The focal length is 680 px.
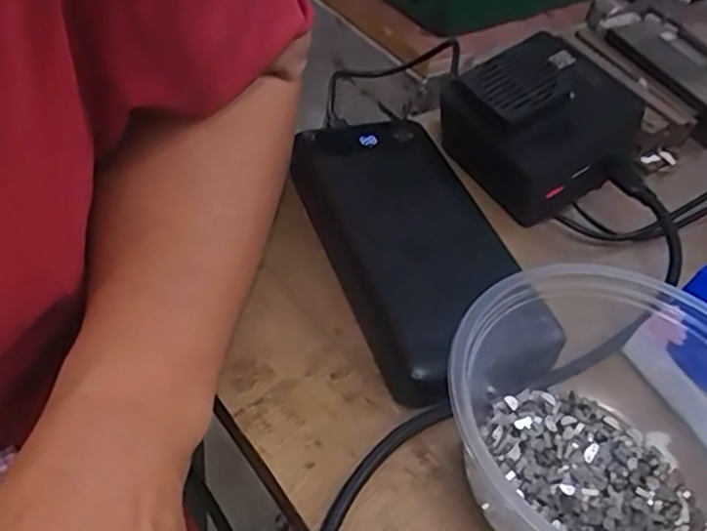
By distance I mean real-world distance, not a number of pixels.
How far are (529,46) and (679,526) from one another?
230mm

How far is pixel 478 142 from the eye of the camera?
0.333 metres

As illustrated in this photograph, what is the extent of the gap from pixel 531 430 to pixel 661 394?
6.7 centimetres

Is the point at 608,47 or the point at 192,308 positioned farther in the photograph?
the point at 608,47

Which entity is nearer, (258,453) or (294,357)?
(258,453)

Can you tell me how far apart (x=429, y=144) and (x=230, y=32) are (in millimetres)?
131

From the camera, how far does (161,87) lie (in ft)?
0.750

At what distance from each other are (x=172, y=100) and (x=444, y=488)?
0.553ft

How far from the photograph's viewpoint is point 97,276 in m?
0.238

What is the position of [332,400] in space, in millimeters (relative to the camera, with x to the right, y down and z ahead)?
(-8, 53, 264)

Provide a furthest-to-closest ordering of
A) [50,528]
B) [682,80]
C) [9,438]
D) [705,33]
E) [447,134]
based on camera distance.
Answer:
1. [705,33]
2. [682,80]
3. [447,134]
4. [9,438]
5. [50,528]

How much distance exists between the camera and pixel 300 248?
1.067 feet

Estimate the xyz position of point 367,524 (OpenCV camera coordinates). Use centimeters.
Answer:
(0.5, 8.8, 23.1)

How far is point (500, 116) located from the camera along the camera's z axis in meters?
0.313

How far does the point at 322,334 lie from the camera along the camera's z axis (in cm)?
28.3

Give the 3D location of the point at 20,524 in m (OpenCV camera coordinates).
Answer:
(-0.089, 0.069, 0.180)

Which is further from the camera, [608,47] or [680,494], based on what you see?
[608,47]

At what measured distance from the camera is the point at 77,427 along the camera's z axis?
197 mm

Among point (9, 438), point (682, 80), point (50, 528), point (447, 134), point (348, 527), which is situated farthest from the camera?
point (682, 80)

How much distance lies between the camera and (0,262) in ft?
0.623

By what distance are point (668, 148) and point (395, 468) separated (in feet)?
0.857

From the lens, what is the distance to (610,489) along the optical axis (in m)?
0.236

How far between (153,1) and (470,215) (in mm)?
169
